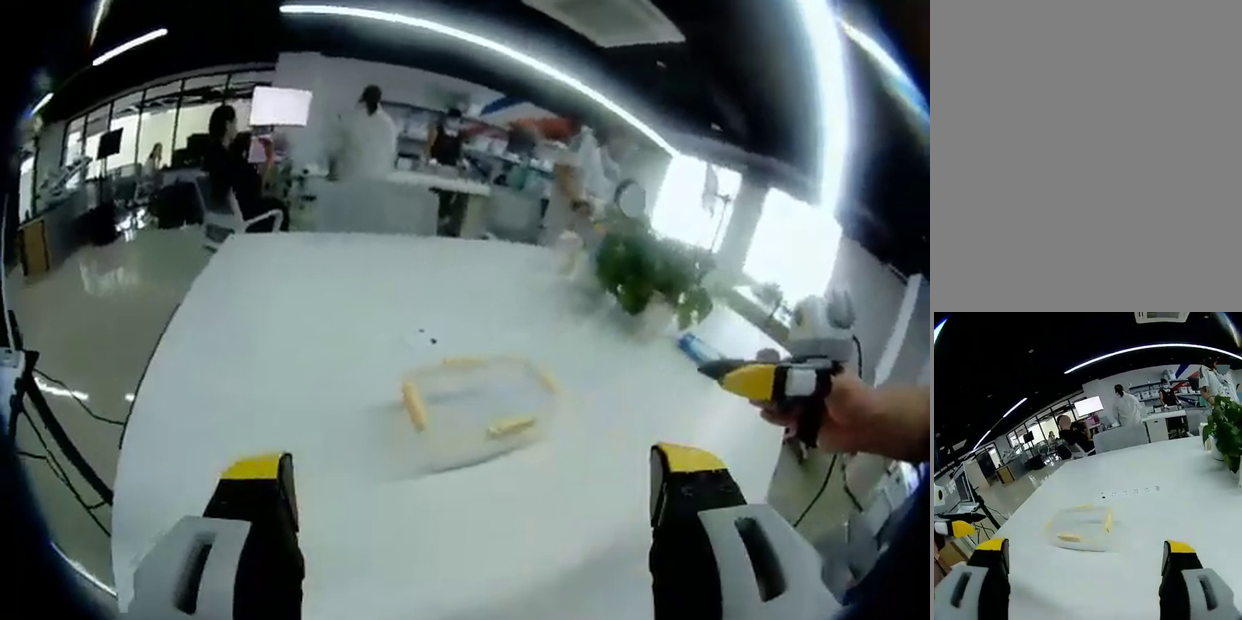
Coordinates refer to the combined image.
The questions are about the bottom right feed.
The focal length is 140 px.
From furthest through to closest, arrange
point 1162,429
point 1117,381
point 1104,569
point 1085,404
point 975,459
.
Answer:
point 975,459, point 1117,381, point 1085,404, point 1162,429, point 1104,569

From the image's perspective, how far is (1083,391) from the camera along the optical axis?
498.2cm

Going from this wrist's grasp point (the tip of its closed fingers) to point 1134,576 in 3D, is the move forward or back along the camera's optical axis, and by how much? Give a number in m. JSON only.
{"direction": "forward", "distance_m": 0.074}

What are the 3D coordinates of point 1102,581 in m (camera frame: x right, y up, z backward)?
(0.033, -0.243, -0.207)

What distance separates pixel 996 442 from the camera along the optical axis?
5332mm

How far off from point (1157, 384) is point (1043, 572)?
5.39 meters

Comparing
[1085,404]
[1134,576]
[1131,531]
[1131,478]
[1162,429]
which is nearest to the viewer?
[1134,576]

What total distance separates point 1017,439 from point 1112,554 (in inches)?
242.06

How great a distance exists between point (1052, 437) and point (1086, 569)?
5084mm

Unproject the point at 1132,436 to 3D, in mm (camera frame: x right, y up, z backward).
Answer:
(350, 239, -1010)

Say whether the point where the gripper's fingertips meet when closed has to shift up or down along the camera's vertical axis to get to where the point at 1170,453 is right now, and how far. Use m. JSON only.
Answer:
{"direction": "up", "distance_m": 0.151}

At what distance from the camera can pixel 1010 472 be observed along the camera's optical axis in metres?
4.45

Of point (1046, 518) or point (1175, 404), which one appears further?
point (1175, 404)

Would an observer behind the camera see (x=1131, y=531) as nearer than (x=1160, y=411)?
Yes

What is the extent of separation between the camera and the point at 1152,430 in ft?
7.90

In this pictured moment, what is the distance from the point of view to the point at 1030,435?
4.53 meters

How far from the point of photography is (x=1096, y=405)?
286.5 cm

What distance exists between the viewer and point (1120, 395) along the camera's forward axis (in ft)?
6.67

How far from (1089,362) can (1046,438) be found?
355.9 centimetres

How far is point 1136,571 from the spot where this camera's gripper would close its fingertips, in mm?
197

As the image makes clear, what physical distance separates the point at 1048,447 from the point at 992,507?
3106 millimetres

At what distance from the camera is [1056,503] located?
0.59 m

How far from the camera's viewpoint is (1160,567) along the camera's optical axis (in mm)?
191

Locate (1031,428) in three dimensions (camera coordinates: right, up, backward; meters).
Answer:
(-2.480, 1.696, -5.446)

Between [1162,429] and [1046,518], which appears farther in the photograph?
[1162,429]

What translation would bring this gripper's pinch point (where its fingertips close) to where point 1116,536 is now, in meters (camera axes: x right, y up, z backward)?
(0.067, -0.121, -0.196)

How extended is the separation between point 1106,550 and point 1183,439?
0.93 m
